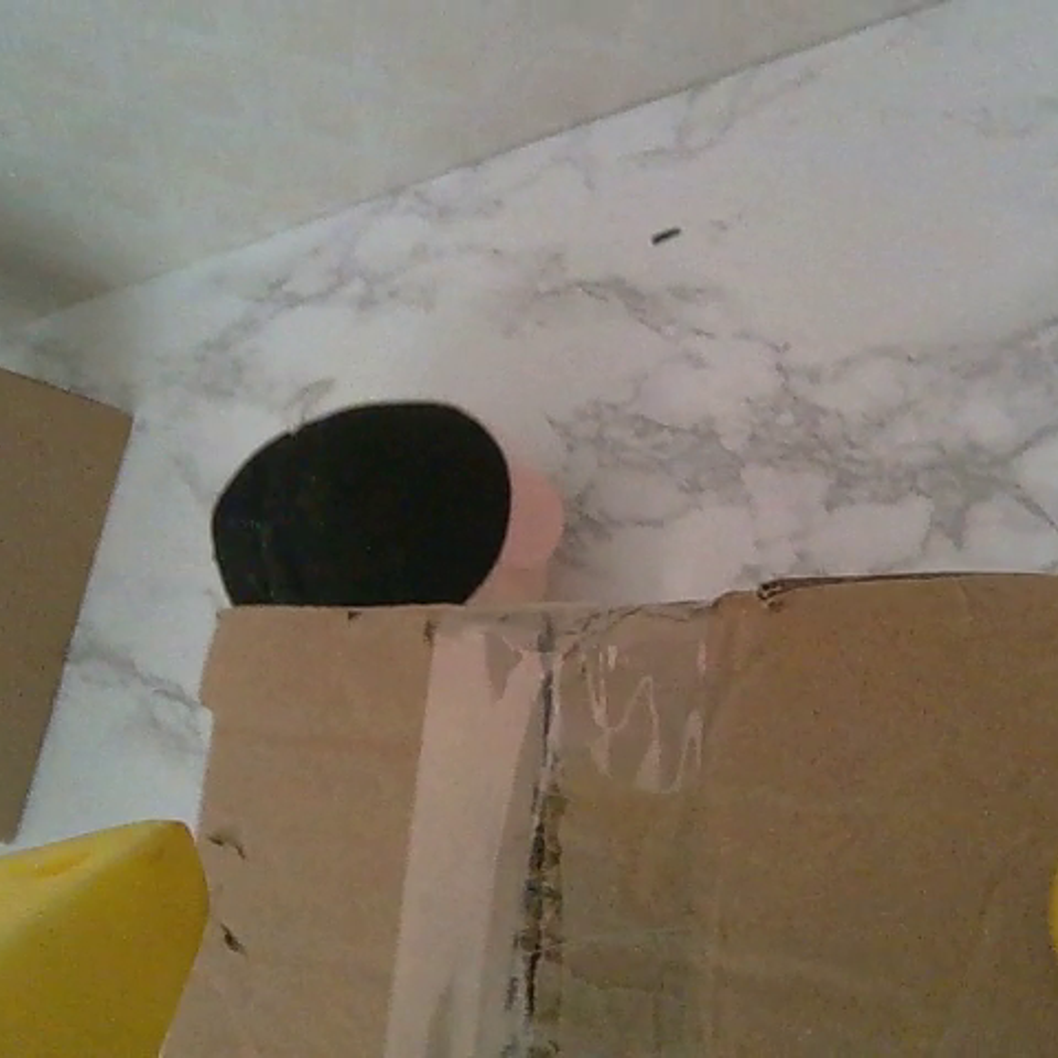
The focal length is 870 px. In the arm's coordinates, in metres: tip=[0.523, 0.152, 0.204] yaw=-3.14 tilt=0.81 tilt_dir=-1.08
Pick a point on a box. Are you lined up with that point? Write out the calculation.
Box: pixel (765, 821)
Spot straight below the gripper: (706, 855)
Offset right in the picture: about 0.008 m
Offset up in the picture: about 0.004 m
Picture right, in the arm's axes = (cos(yaw), sin(yaw)) = (cos(-3.14), sin(-3.14)) = (-1.000, -0.002)
Picture up, in the arm's axes = (-sin(yaw), cos(yaw)) = (0.002, -1.000)
Move = offset right * picture right + offset up * picture up = 0.008 * (-1.000, -0.002) + 0.004 * (0.002, -1.000) = (-0.008, -0.004) m
Target = tip + move = (0.523, 0.152) + (-0.008, -0.004) = (0.515, 0.148) m
Distance to move = sqrt((-0.008)^2 + (-0.004)^2) = 0.009 m
Lined up (within 0.02 m)? 0.009 < 0.02, so yes
